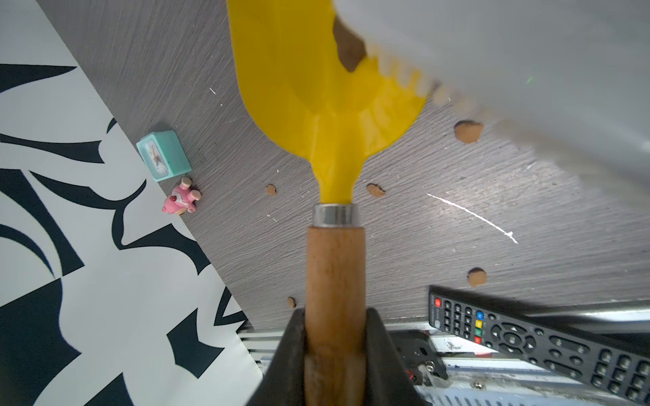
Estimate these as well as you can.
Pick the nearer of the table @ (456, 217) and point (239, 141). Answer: The table @ (456, 217)
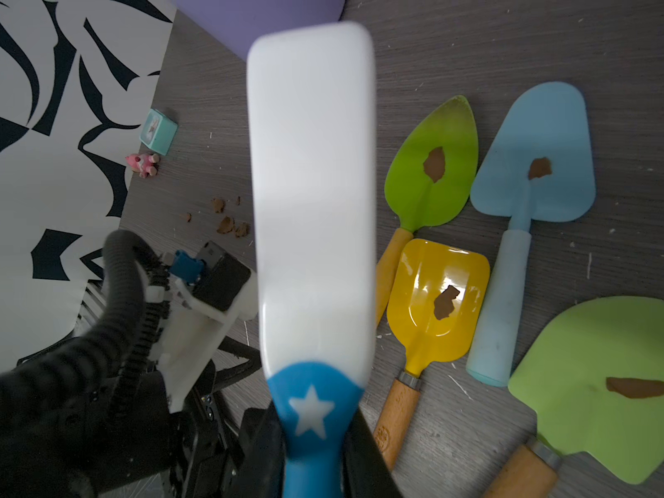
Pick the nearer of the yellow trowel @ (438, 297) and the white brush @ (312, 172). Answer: The white brush
